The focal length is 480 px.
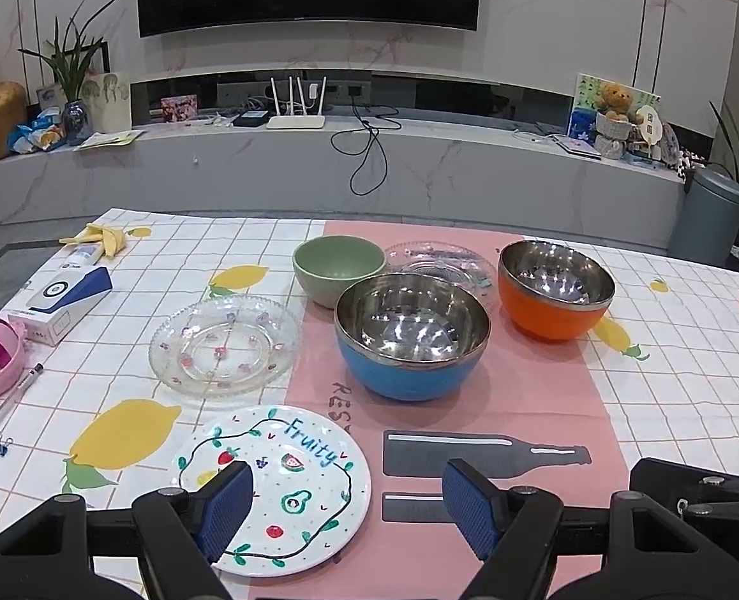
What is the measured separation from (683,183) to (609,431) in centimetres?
160.2

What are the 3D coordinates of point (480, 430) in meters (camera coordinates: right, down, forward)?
(0.090, 0.104, 0.369)

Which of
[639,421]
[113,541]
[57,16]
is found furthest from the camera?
[57,16]

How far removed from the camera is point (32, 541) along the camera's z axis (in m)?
0.065

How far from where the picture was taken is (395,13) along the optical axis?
139.0 cm

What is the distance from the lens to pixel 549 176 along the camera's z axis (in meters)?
1.542

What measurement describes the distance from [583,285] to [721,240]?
1391 mm

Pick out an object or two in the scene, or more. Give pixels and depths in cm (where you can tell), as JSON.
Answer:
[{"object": "clear plate", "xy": [441, 262]}, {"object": "orange bowl", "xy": [556, 297]}, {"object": "green bowl", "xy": [339, 268]}, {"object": "tablecloth", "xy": [696, 338], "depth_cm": 49.8}]

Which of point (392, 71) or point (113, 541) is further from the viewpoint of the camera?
point (392, 71)

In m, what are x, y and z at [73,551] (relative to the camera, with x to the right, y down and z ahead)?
(-0.050, 0.041, 0.061)

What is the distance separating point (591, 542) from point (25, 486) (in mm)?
388

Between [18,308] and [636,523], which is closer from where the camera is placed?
[636,523]

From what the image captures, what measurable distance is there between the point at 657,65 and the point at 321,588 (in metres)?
2.044

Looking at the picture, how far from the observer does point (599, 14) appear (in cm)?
140.3

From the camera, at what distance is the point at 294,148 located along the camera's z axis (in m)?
1.512

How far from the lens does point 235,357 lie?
1.388ft

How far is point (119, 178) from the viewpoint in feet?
5.101

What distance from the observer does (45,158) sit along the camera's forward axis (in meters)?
1.493
